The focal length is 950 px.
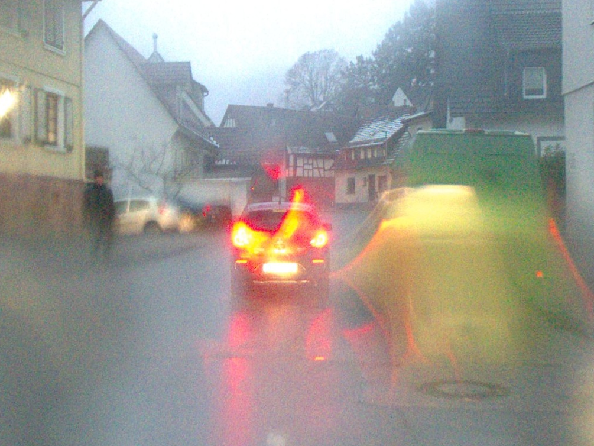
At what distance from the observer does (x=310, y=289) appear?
48.1 feet

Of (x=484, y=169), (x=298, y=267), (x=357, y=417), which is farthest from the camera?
(x=298, y=267)

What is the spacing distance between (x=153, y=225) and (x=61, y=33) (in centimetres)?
824

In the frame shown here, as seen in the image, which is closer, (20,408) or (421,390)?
(20,408)

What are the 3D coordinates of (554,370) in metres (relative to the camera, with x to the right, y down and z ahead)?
(2.38, 1.30, 8.91)

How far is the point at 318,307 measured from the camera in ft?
48.0

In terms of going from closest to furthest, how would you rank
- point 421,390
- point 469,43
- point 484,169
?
point 421,390, point 484,169, point 469,43

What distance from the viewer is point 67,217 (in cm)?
2818

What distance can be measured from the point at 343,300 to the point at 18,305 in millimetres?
4793

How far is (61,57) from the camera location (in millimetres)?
27947

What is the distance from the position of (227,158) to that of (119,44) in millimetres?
13916

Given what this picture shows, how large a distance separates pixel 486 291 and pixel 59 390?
22.1ft

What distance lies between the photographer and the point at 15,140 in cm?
2519

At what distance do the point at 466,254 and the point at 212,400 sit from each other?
6.23 meters

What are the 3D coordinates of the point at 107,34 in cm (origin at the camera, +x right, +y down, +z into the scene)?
(-936, -885, 4675)

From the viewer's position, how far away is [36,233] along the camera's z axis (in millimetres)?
24052

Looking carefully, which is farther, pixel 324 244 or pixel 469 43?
pixel 469 43

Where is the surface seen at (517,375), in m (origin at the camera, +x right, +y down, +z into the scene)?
(1.99, 1.31, 8.67)

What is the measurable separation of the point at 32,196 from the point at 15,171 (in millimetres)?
1087

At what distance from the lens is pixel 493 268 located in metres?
12.9

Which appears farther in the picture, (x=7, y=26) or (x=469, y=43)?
(x=469, y=43)

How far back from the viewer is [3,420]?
22.6 ft

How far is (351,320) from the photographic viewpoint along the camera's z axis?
40.3 feet
